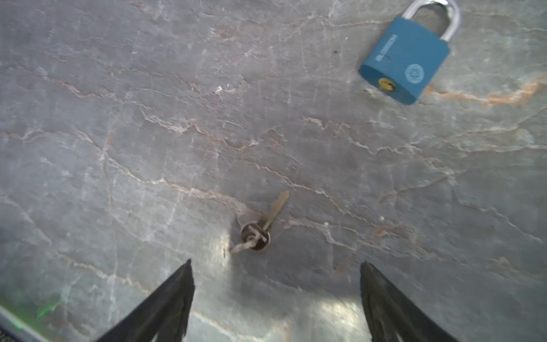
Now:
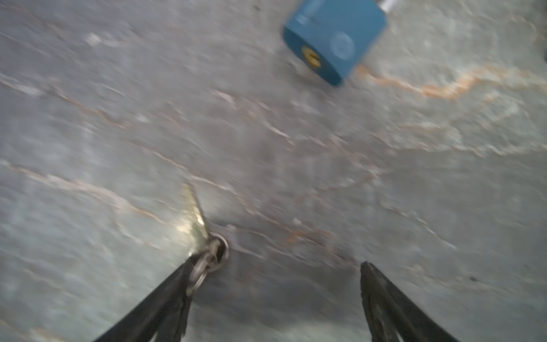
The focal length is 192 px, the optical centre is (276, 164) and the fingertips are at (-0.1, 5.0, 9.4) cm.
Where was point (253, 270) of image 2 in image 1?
[347, 260]
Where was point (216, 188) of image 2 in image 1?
[312, 192]
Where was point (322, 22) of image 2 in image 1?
[395, 57]
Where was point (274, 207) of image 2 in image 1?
[361, 206]
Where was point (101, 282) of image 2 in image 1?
[228, 269]
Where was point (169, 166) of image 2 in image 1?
[275, 177]
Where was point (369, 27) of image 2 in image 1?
[435, 55]
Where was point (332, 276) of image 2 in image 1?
[417, 266]
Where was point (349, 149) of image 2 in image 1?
[423, 154]
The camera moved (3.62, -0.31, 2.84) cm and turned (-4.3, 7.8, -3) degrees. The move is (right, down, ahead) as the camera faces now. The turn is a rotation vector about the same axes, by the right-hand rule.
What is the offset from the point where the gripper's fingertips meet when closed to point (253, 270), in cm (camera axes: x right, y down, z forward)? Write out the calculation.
In image 1: (347, 260)
Lens distortion: small
With the camera's turn undone = (347, 260) rotated by (4.3, -7.8, 3) degrees = (312, 242)
Shift in x = 312 - 253 = 59 px
Pixels from centre = 312 - 276 = 36 px
Depth = (focal length × move right - pixels from centre × move ahead) / shift = (192 × 3.62 - 36 × 2.84) / 59 = (695.04 - 102.24) / 59 = 592.8 / 59 = 10.0 cm
Right of the camera ≈ -1.2 cm
Down from the camera ≈ 5.1 cm
Offset = (right, down, depth) - fingertips = (-1.2, 5.1, 10.0) - (-0.1, 5.0, 9.4) = (-1.1, 0.1, 0.6) cm
Would closing now pinch that exact spot? maybe
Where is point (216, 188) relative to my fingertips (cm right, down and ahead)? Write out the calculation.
In image 1: (312, 192)
Lens distortion: small
With the camera's turn undone = (312, 192) rotated by (4.3, -7.8, 3) degrees = (284, 178)
Shift in x = 284 - 216 = 68 px
Pixels from centre = 284 - 276 = 8 px
Depth = (focal length × move right - pixels from centre × move ahead) / shift = (192 × 3.62 - 8 × 2.84) / 68 = (695.04 - 22.72) / 68 = 672.32 / 68 = 9.9 cm
Right of the camera = (x - centre x) × depth / focal length = (216 - 276) × 9.9 / 192 = -3.1 cm
Down from the camera = (y - centre y) × depth / focal length = (188 - 164) × 9.9 / 192 = 1.2 cm
Offset = (right, down, depth) - fingertips = (-3.1, 1.2, 9.9) - (-0.1, 5.0, 9.4) = (-3.0, -3.8, 0.5) cm
Would closing now pinch that exact spot? no
